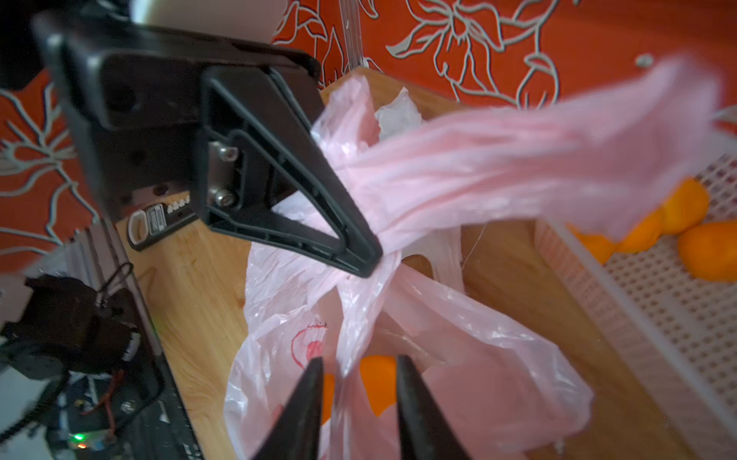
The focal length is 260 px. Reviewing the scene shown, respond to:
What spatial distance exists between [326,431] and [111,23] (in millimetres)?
166

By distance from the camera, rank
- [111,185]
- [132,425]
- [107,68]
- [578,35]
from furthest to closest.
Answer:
[578,35] > [132,425] > [111,185] > [107,68]

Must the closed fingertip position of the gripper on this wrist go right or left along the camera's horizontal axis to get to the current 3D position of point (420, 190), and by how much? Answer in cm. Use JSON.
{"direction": "right", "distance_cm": 1.8}

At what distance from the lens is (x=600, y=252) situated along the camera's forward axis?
0.315 meters

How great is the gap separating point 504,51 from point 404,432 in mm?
623

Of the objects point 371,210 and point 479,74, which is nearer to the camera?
point 371,210

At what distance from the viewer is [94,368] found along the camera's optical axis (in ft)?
1.106

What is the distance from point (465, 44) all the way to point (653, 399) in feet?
1.970

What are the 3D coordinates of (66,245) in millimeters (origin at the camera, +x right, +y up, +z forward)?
(-588, -40, 514)

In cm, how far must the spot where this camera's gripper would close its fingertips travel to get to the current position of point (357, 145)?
7.9

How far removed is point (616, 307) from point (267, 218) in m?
0.338

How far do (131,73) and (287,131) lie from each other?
4.5 cm

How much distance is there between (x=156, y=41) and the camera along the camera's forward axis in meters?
0.082

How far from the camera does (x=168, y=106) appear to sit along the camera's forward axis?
0.280ft

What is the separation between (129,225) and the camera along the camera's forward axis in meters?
0.506

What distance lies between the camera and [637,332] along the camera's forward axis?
0.247 meters

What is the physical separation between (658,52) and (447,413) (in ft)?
1.756

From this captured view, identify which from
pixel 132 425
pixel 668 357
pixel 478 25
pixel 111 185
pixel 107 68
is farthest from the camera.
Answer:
pixel 478 25

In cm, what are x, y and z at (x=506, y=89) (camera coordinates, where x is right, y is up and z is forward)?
(30.4, 26.3, 53.8)

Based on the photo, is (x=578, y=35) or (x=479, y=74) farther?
(x=479, y=74)

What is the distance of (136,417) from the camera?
330mm

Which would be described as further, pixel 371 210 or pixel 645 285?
pixel 645 285

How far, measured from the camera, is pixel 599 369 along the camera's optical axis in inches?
11.54

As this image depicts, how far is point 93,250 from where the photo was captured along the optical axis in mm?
498

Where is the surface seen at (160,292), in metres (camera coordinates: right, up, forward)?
(-0.331, -0.105, 0.427)

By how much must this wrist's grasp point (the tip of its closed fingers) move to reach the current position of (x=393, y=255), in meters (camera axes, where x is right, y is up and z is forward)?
(0.012, 0.040, 0.001)

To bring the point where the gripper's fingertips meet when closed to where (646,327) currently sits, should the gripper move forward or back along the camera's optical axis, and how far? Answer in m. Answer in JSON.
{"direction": "forward", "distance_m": 0.122}
